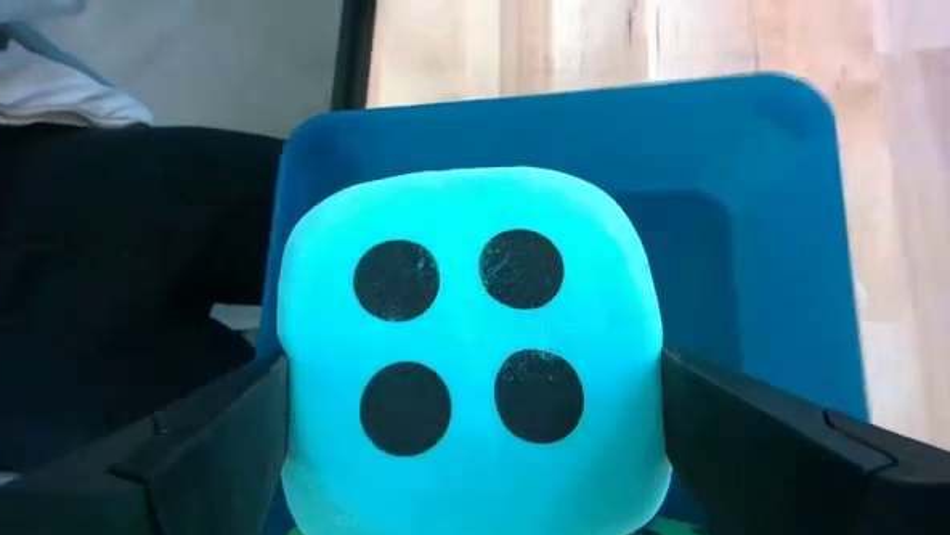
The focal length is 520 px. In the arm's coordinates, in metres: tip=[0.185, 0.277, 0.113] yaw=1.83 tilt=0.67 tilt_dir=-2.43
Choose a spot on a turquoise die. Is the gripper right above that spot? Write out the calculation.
Turquoise die: at (470, 318)
Where the gripper would land: (483, 375)
Gap right in the picture: about -0.001 m
Gap up in the picture: about 0.009 m
Picture right, in the arm's axes = (cos(yaw), sin(yaw)) = (cos(1.83), sin(1.83)) = (-0.256, 0.967)
Picture up, in the arm's axes = (-sin(yaw), cos(yaw)) = (-0.967, -0.256)
Move = gap right * picture right + gap up * picture up = -0.001 * (-0.256, 0.967) + 0.009 * (-0.967, -0.256) = (-0.008, -0.003) m
New position = tip + move = (0.185, 0.277) + (-0.008, -0.003) = (0.177, 0.274) m
Distance to move = sqrt((-0.008)^2 + (-0.003)^2) = 0.009 m
Lined up (within 0.02 m)? 0.009 < 0.02, so yes
